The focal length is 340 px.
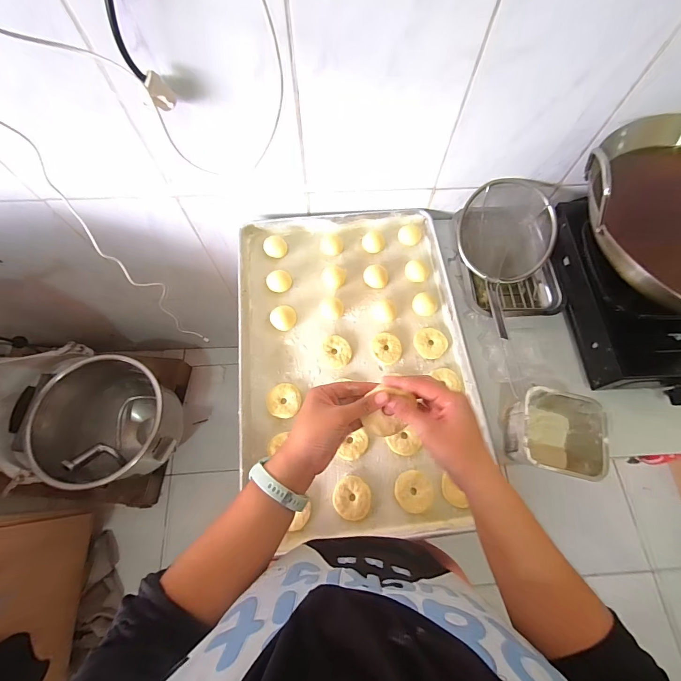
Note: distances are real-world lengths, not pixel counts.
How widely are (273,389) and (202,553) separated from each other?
295 millimetres

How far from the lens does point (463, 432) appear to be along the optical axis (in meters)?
0.332

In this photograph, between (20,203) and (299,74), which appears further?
(20,203)

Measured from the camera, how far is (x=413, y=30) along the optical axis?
17.23 inches

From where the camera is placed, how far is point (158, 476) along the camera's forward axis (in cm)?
117.0

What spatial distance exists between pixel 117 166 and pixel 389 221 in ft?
1.679

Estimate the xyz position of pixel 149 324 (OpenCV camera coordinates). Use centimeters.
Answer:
(-71.9, -5.9, 128.7)

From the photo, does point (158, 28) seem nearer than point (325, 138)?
Yes

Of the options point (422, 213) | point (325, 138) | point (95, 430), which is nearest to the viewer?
point (325, 138)

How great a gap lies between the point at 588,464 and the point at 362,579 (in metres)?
0.420

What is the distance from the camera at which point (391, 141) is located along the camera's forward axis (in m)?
0.597

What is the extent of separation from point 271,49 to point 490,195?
0.462 meters

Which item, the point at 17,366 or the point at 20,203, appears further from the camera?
the point at 17,366

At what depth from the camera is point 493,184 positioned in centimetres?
66.5

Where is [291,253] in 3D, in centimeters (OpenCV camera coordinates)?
(-10.1, -17.7, 69.5)

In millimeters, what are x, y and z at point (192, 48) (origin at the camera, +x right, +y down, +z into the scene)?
(-189, -372, 435)

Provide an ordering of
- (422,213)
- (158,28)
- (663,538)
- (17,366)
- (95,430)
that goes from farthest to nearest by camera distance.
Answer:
(663,538)
(95,430)
(17,366)
(422,213)
(158,28)

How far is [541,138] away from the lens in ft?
1.929

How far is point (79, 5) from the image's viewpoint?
15.24 inches

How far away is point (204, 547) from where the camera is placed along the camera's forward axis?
317 millimetres

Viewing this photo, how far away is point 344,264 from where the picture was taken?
27.43 inches

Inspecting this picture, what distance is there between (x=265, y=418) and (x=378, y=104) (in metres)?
0.538

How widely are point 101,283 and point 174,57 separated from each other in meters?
0.864
